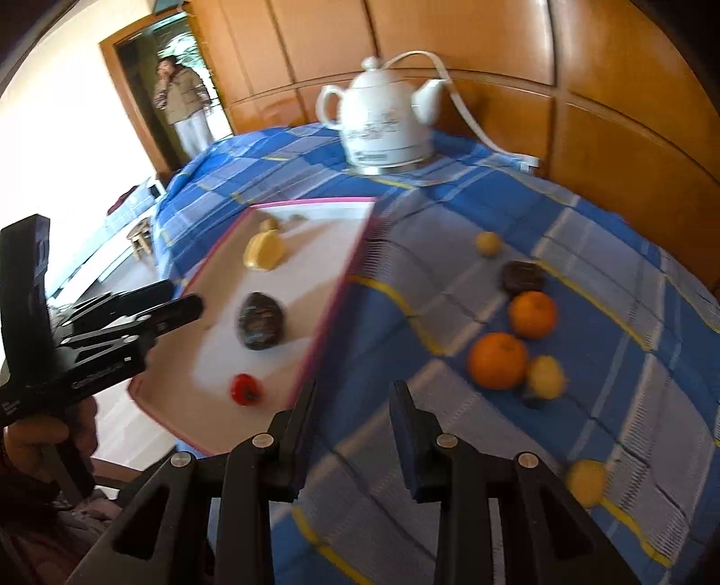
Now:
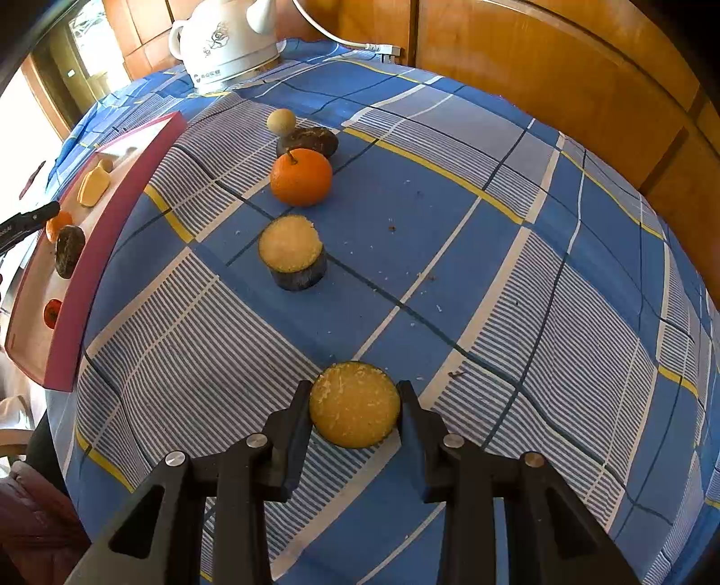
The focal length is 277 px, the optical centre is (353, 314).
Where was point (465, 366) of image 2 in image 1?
[622, 454]
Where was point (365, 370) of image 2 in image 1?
[593, 461]
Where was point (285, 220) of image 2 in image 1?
[542, 358]
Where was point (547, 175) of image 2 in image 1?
[660, 303]
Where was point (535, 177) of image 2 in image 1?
[653, 307]
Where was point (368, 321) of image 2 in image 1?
[578, 429]
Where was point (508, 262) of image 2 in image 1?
[643, 382]
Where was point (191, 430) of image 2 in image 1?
hidden
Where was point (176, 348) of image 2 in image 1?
hidden
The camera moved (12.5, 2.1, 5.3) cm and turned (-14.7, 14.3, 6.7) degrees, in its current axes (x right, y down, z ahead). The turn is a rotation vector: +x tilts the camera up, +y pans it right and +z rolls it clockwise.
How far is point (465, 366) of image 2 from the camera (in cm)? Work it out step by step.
Match in image 1: (622, 454)
Lens distortion: too large to triangulate
Estimated depth ≈ 13.0 cm
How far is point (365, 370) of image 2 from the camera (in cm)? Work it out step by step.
Match in image 1: (593, 461)
Lens distortion: too large to triangulate
Estimated depth ≈ 10.9 cm
